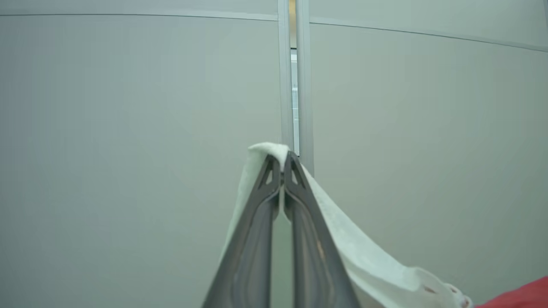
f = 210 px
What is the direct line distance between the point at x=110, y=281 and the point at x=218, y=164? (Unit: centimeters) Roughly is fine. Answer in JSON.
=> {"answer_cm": 37}
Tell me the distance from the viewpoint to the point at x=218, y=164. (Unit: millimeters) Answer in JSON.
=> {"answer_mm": 524}
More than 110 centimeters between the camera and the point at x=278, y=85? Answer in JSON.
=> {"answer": false}
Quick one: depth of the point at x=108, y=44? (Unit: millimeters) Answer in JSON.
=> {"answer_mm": 510}
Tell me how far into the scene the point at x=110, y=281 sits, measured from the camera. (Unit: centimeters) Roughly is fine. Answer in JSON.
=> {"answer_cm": 47}
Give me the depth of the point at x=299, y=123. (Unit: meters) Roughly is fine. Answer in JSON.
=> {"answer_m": 0.56}
